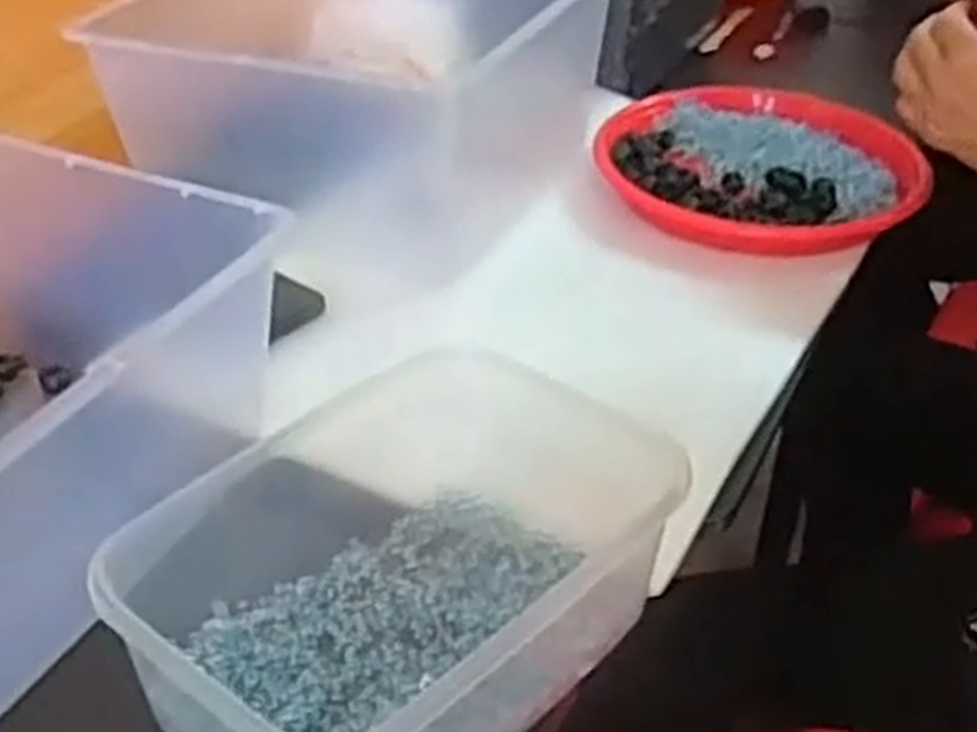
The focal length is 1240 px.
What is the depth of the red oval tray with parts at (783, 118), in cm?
93.1
